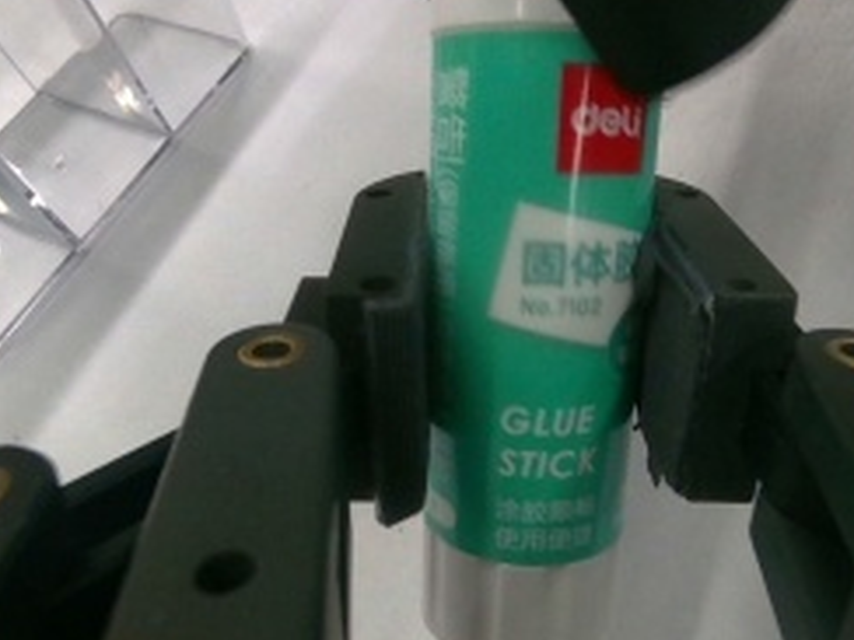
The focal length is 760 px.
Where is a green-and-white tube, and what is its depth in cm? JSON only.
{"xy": [547, 138], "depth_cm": 8.3}
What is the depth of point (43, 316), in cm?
19.5
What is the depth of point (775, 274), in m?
0.083
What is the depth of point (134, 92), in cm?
20.5
